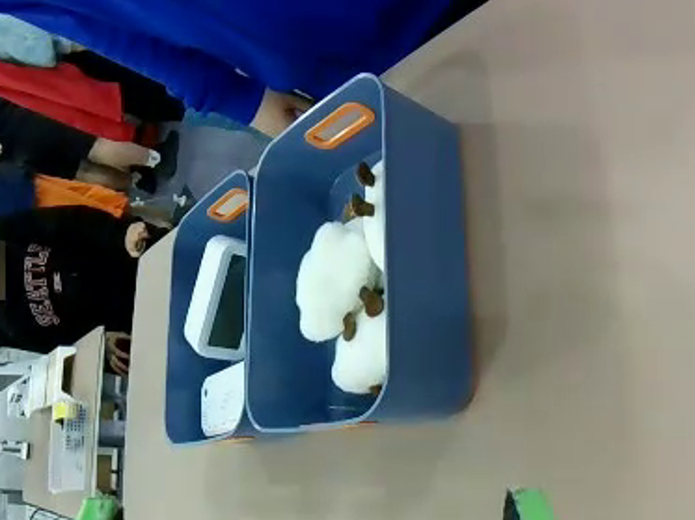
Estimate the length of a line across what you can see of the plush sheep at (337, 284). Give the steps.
Physical span ≈ 8.6 cm
Edge pixels: (329, 222), (343, 327)
Span in the image = sqrt((343 - 329)^2 + (327 - 222)^2) = 106 px
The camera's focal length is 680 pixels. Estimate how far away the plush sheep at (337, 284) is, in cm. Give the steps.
Depth = focal length * physical span / span in the image = 680 * 8.6 / 106 = 55.2 cm
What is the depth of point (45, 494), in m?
2.23
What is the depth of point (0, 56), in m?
1.89
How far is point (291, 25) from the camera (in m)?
0.65
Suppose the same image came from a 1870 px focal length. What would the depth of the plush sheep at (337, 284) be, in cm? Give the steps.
Depth = focal length * physical span / span in the image = 1870 * 8.6 / 106 = 151.7 cm
